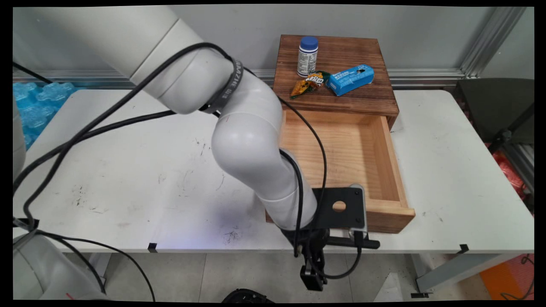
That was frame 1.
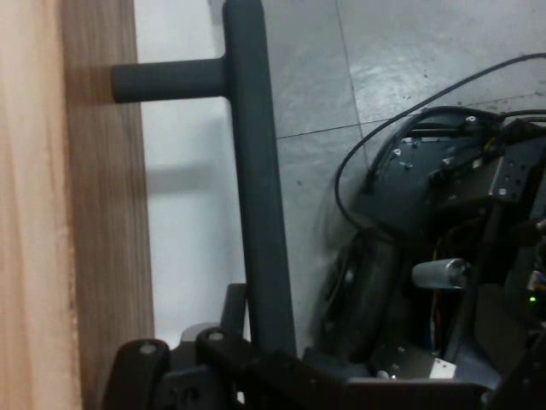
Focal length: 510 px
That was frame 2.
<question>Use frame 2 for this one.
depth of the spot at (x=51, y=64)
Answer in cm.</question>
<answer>11.2</answer>
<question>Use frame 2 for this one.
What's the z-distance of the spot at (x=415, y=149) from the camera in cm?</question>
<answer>67.4</answer>
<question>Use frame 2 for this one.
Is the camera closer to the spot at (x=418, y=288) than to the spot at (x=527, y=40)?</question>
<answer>yes</answer>
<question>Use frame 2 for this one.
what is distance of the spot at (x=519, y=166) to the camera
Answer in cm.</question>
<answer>51.4</answer>
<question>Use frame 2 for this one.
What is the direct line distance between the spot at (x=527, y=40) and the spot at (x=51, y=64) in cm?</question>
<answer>90.7</answer>
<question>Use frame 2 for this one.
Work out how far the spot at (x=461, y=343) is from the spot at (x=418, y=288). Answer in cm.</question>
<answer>13.5</answer>
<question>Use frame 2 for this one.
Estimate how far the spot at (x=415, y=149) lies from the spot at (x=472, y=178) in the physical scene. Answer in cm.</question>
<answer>10.5</answer>
